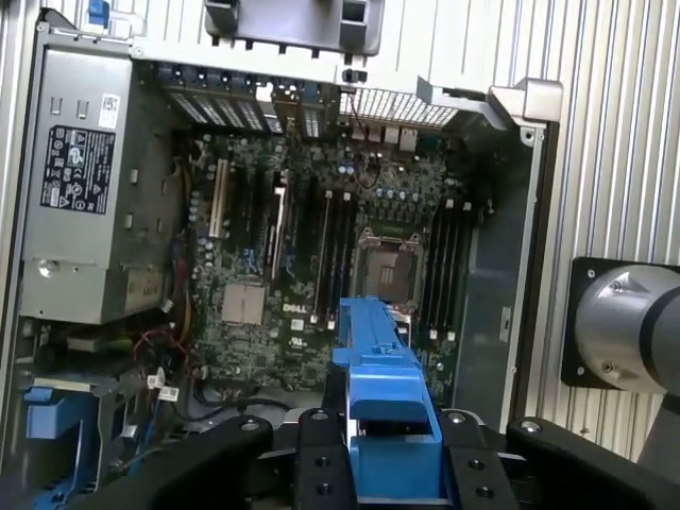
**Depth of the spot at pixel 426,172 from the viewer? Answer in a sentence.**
The depth is 0.48 m.

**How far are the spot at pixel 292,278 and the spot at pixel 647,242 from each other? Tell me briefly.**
roughly 0.44 m

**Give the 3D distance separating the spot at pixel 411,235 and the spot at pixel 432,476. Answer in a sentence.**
I get 0.39 m.

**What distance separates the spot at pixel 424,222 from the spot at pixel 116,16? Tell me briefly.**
About 0.44 m.

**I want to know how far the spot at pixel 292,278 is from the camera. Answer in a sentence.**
The spot at pixel 292,278 sits about 0.48 m away.

